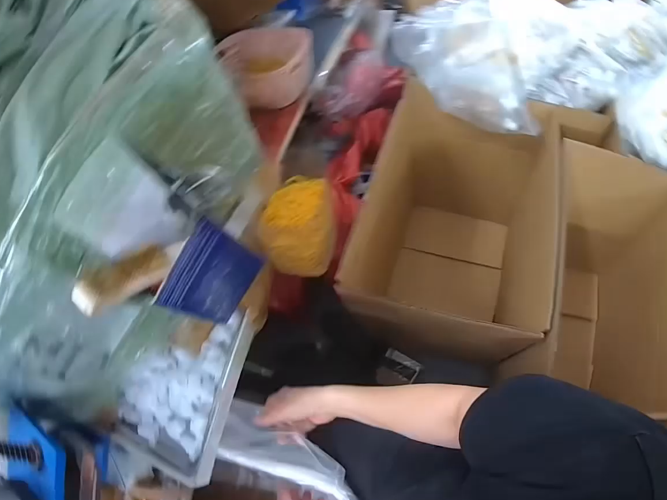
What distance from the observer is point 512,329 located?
49.2 centimetres

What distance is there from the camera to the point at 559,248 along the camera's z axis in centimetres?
53.0

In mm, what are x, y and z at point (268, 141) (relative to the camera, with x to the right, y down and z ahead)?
(-135, -217, 688)

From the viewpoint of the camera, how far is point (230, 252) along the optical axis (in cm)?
32.5

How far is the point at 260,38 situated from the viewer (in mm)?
675

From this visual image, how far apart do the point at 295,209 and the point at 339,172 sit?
553 millimetres

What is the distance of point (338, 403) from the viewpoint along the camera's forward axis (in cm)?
44.3

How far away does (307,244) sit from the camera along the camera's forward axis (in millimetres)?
423

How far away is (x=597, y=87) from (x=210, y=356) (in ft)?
3.284

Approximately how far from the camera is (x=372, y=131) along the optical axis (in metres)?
1.050

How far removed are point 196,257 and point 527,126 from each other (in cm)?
72.6

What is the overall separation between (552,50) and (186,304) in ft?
2.939

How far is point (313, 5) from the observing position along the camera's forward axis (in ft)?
2.741

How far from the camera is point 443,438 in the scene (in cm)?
34.9

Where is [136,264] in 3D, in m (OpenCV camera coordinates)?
(-0.151, 0.012, 0.241)

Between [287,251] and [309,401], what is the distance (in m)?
0.212

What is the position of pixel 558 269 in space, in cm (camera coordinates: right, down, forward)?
(37.6, 3.5, 51.1)
